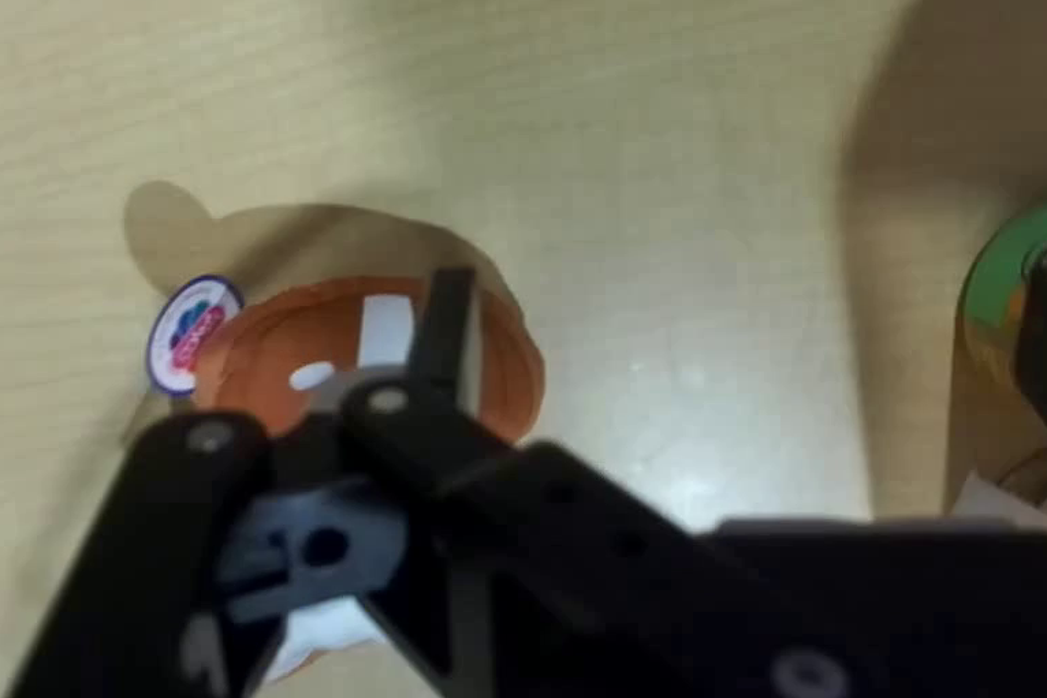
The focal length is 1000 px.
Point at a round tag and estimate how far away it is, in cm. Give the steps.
Position in the image: (194, 333)
Edges: (156, 387), (221, 276)
Size in the image = sqrt((221 - 156)^2 + (387 - 276)^2) = 129 px
True size ≈ 3.7 cm
Depth = focal length * true size / size in the image = 1000 * 3.7 / 129 = 28.7 cm
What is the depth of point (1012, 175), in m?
0.369
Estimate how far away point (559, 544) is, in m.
0.086
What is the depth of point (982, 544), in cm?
9.5
